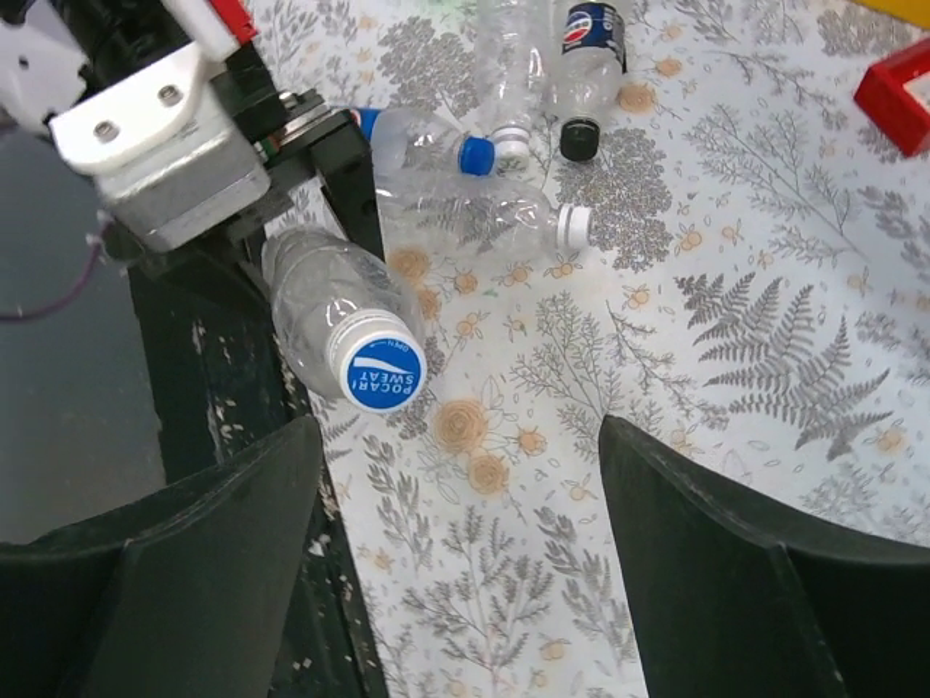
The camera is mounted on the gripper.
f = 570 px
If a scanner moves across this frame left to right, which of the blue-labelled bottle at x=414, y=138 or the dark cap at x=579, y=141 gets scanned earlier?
the blue-labelled bottle

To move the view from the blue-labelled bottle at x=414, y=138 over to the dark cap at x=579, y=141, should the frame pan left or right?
right

